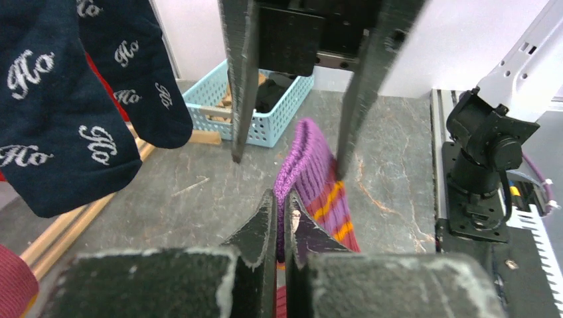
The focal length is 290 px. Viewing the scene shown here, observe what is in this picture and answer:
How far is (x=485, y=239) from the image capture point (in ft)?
1.214

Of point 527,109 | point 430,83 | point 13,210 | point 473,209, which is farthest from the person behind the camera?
point 430,83

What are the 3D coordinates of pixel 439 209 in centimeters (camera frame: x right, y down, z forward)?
(22.4, 7.2, 41.8)

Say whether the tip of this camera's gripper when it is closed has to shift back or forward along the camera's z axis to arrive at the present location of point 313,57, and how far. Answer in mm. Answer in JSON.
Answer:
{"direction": "forward", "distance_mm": 40}

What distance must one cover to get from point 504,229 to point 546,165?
175mm

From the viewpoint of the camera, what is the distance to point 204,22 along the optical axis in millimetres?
740

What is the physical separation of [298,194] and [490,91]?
1.063ft

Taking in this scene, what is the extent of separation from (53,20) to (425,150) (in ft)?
1.728

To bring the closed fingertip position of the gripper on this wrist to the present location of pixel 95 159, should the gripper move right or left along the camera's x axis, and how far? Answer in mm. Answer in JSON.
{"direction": "left", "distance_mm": 130}

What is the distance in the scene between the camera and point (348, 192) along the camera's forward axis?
45.9 cm

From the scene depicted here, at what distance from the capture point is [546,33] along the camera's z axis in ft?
0.944

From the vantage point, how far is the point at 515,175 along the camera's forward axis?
45.4cm

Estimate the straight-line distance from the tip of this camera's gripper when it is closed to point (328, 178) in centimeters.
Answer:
3.0

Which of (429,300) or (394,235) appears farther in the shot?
(394,235)

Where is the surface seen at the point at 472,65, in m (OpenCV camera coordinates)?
(0.400, -0.202, 0.610)

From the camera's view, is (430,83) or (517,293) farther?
(430,83)

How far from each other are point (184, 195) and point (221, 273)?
1.590 feet

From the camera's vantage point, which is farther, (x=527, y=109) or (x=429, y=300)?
(x=527, y=109)

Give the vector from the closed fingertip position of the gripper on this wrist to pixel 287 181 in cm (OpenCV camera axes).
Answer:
(0.2, -0.8, -1.3)

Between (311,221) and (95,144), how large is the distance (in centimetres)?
17.0

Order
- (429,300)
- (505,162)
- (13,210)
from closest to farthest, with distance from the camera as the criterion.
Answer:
(429,300) → (505,162) → (13,210)

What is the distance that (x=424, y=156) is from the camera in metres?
0.504

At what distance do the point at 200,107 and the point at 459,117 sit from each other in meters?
0.422

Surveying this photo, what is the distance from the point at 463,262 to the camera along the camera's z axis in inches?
1.31

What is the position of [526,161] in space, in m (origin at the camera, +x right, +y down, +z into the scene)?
(0.394, 0.002, 0.465)

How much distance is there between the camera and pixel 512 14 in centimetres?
53.3

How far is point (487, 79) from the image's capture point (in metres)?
0.344
